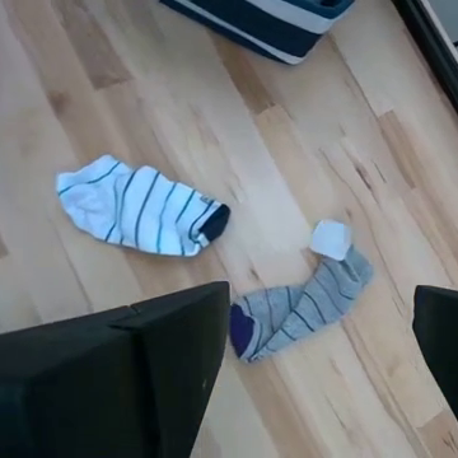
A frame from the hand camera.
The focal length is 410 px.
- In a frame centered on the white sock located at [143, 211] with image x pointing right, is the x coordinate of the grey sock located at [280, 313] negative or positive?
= positive
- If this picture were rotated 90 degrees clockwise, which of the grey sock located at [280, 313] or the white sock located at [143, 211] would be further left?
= the grey sock
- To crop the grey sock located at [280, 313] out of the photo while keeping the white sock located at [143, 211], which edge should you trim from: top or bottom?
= bottom
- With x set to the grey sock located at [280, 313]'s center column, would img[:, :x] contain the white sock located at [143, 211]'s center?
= yes
